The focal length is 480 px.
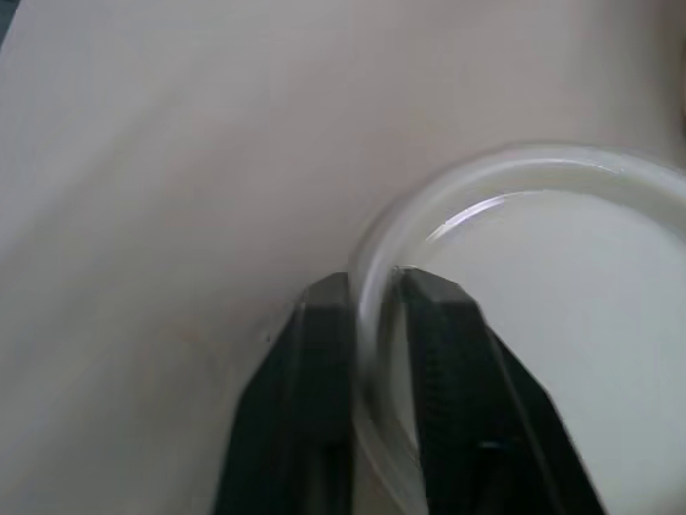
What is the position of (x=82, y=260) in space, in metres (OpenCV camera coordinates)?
(-0.067, 0.001, 0.123)

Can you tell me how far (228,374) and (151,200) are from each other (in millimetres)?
53

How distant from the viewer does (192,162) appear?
0.135 m

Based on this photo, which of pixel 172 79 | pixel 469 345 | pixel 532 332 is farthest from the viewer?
pixel 172 79

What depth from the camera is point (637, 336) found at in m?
0.104

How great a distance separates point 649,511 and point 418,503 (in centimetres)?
4.5

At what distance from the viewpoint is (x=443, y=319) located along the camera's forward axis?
74 millimetres

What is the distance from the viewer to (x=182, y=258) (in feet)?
0.407

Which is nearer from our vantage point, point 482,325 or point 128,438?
point 482,325

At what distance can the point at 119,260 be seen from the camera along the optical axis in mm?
123

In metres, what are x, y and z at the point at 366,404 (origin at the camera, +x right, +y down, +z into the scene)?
(0.004, 0.027, 0.088)

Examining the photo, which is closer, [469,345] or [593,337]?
[469,345]

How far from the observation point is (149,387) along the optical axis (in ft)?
0.362

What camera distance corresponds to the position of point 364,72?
15.0 centimetres

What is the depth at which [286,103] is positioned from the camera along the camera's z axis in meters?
0.144

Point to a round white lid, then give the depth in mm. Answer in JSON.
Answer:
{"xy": [543, 305], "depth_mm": 105}

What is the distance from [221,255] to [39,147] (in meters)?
0.062
